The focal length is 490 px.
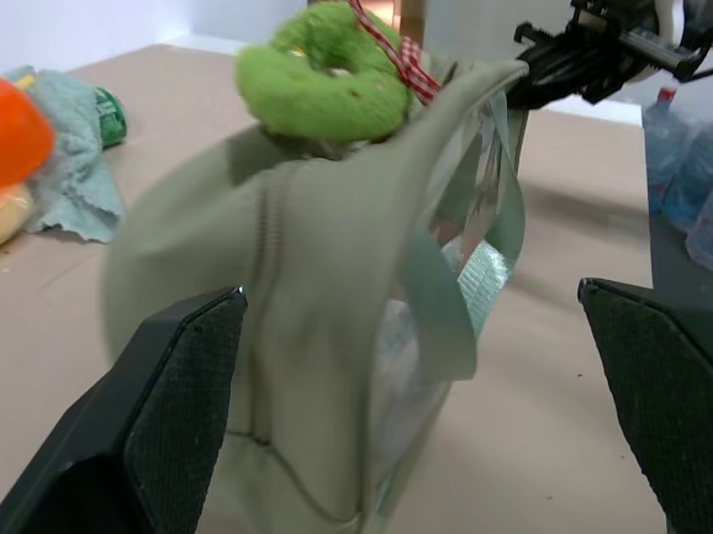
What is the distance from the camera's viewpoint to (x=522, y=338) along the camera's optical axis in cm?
29.7

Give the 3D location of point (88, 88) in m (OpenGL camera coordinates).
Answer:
(-0.244, 0.163, -0.448)

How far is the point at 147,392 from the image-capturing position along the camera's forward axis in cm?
6.4

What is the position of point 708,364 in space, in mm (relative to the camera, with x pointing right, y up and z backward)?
(49, -14, -65)

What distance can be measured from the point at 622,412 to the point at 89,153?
43.7cm

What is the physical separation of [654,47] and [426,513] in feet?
0.901

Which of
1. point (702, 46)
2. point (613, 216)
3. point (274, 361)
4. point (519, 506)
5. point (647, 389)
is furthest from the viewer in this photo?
point (613, 216)

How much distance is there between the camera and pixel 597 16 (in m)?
0.280

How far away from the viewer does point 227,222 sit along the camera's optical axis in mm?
131

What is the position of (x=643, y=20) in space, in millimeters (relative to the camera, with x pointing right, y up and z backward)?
(167, 144, -277)

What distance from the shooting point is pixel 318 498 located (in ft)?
0.490

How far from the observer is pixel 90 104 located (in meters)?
0.436

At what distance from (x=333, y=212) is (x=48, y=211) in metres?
0.336

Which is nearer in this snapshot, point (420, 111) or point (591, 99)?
point (420, 111)

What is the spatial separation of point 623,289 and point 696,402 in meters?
0.028

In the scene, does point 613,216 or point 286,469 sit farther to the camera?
point 613,216

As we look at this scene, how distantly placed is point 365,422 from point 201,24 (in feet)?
3.149

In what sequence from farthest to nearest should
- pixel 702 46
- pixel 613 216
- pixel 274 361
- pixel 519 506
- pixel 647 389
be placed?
pixel 613 216, pixel 702 46, pixel 519 506, pixel 274 361, pixel 647 389

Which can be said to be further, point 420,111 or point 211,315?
point 420,111

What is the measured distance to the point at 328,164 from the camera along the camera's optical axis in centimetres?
13.6

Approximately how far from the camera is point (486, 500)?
8.51 inches

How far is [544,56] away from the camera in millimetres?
278

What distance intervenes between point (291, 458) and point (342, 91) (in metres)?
0.112
